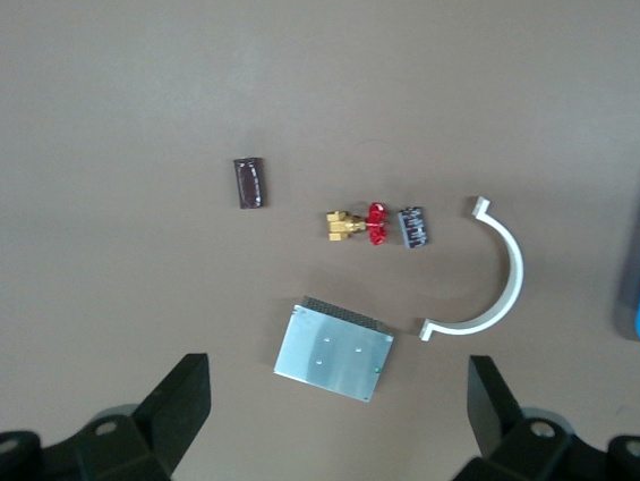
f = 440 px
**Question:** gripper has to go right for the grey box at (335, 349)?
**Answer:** no

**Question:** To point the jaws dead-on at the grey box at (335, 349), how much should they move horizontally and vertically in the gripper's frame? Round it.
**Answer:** 0.03 m left, 0.14 m down

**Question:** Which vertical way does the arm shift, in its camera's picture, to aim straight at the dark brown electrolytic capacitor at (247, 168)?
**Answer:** up

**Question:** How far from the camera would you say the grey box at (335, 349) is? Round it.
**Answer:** ~0.55 m

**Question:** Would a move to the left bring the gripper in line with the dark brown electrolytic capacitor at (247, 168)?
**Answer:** yes

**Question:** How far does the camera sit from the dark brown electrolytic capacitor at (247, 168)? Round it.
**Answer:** ~0.54 m

